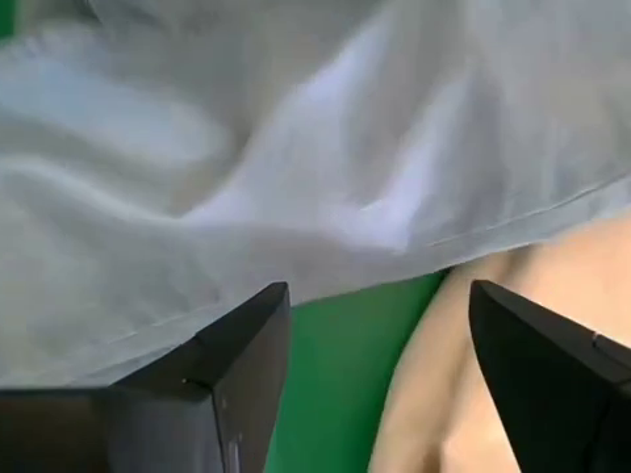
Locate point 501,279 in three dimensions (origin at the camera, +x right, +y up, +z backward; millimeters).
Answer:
(125, -29, -278)

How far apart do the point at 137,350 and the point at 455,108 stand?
26.3 cm

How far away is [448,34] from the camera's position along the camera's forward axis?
0.853ft

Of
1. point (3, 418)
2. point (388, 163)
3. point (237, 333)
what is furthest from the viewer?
point (388, 163)

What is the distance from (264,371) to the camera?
8.1cm

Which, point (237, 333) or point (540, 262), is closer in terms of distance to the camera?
point (237, 333)

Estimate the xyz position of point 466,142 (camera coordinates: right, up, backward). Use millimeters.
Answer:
(98, 61, -270)

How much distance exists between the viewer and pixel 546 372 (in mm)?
71

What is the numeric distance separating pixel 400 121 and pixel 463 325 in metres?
0.140

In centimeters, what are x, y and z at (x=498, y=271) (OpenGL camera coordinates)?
(12.5, -2.4, -28.1)

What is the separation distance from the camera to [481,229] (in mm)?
275

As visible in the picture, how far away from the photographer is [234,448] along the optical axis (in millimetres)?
67

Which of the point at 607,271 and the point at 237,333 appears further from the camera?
the point at 607,271

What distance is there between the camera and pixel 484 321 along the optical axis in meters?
0.095

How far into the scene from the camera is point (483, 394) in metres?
0.261

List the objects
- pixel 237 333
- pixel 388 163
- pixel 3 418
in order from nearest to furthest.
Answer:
pixel 3 418 < pixel 237 333 < pixel 388 163

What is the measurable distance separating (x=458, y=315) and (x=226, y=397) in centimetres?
24.9

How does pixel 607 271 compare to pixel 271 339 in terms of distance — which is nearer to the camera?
pixel 271 339

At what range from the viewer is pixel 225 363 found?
0.065 metres

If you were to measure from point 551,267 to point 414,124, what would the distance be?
0.136 meters

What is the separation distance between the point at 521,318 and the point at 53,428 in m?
0.075

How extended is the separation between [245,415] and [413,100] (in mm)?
238

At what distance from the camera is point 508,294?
91mm
